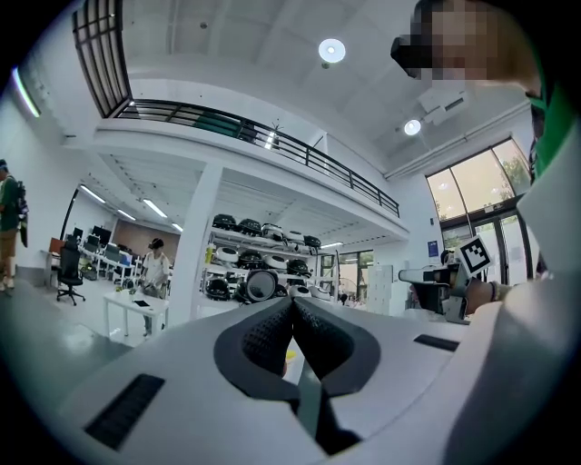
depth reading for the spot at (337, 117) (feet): 11
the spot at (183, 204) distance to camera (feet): 11
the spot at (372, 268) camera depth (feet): 15
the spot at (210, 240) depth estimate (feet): 6
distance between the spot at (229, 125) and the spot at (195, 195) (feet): 5
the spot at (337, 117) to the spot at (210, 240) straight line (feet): 15
